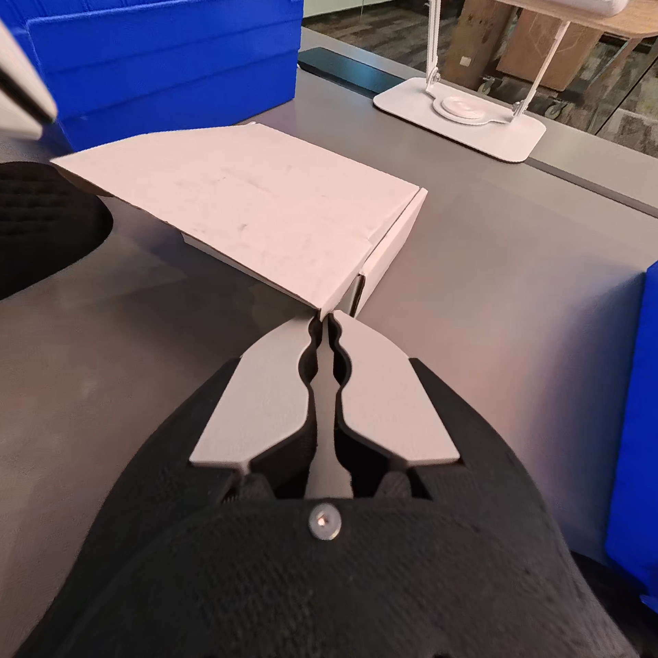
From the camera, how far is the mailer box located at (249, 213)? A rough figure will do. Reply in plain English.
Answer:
I'd estimate 5 inches.
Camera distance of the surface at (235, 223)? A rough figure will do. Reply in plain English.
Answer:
Around 5 inches.
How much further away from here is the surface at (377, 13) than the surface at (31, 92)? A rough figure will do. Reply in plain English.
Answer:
Around 144 inches deeper.
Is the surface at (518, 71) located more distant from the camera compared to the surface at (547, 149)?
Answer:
yes
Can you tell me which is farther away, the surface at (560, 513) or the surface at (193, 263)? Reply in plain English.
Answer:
The surface at (193, 263) is the farther one.
